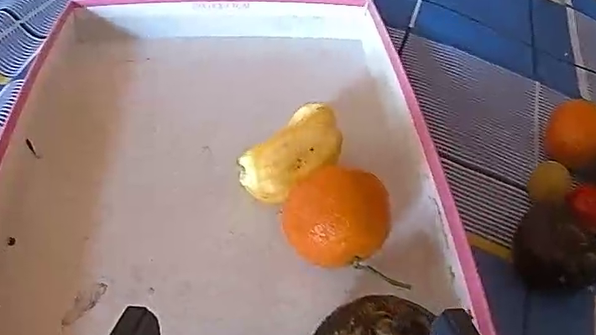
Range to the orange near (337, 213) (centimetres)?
17.9 cm
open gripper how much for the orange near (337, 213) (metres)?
0.039 m
